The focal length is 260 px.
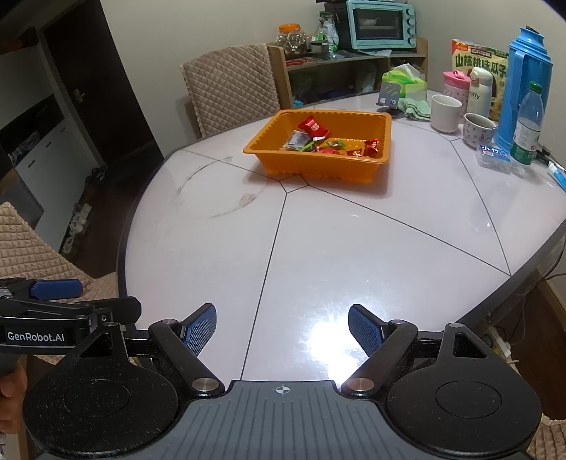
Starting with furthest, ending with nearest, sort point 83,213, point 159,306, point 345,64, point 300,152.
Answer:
point 83,213 > point 345,64 > point 300,152 > point 159,306

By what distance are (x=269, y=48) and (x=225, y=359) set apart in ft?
4.29

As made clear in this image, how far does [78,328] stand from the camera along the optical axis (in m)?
0.10

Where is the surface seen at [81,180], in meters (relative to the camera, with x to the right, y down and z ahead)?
(-2.199, -0.706, 2.202)

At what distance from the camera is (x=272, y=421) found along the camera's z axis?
0.05 metres

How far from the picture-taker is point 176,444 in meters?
0.04

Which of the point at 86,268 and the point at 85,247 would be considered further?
the point at 85,247

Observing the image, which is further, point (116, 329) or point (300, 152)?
point (300, 152)

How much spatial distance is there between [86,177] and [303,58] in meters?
2.65

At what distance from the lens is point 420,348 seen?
7.9cm

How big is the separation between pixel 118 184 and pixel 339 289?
2.65 meters

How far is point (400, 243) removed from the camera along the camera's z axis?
36.9 cm

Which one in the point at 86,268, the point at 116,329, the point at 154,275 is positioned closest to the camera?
the point at 116,329

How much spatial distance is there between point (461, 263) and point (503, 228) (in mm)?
139

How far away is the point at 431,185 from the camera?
1.434ft

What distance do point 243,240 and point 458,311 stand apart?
0.34 metres

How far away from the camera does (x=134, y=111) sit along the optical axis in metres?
2.31

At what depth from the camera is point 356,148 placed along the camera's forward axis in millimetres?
548

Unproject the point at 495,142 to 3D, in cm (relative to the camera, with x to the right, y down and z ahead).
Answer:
(53.7, -26.0, 47.0)

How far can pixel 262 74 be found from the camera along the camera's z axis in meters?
1.11

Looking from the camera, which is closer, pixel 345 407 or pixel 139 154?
pixel 345 407

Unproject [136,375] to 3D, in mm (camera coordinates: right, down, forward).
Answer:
(-38, 34, 55)

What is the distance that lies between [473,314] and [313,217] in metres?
0.29
